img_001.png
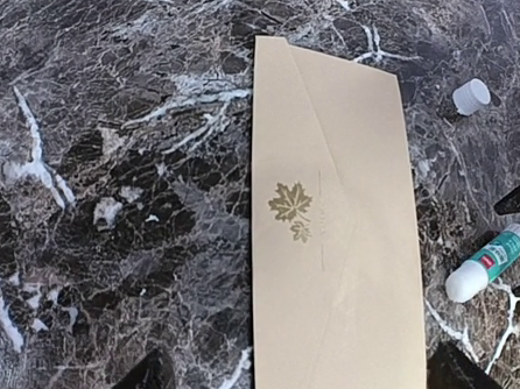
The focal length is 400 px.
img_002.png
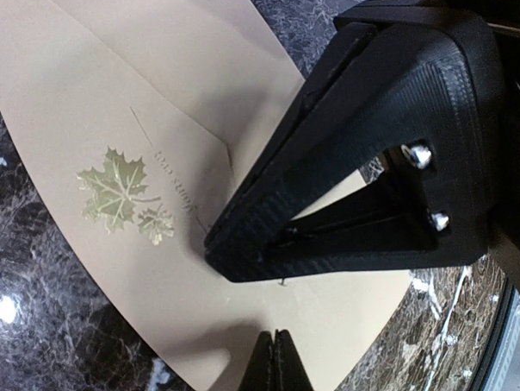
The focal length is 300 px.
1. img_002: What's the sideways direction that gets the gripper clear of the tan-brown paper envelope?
right
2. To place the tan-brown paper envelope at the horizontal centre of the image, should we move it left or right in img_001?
left
